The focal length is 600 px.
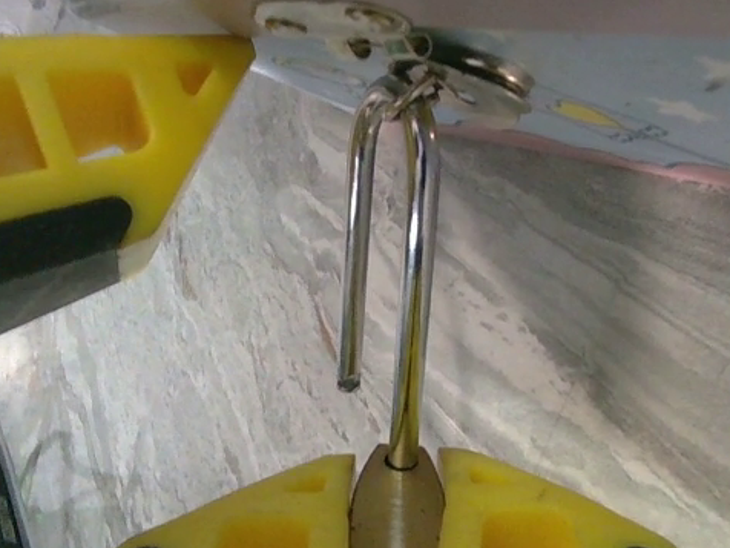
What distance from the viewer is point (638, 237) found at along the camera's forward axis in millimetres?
100

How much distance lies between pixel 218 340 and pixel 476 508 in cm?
14.9

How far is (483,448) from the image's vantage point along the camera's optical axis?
118 mm

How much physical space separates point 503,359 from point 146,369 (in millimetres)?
178

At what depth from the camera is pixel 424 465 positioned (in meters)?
0.08

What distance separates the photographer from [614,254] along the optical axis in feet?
0.34

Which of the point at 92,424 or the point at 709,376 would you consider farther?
the point at 92,424

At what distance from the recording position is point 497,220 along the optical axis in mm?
123

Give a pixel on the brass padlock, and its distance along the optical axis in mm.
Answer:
[394, 519], 68 mm

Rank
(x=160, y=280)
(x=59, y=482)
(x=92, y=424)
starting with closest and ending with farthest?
(x=160, y=280)
(x=92, y=424)
(x=59, y=482)

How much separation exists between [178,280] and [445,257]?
141mm

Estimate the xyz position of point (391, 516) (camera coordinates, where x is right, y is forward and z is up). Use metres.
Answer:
(0.003, 0.069, -0.027)

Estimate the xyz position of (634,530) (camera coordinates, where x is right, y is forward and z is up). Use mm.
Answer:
(29, 65, -28)

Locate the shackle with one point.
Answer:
[416,274]

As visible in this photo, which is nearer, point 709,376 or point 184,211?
point 709,376

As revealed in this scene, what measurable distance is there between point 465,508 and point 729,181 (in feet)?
0.20

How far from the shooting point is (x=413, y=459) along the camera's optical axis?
83 millimetres

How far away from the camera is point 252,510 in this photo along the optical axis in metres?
0.07

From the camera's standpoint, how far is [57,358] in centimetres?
35.1
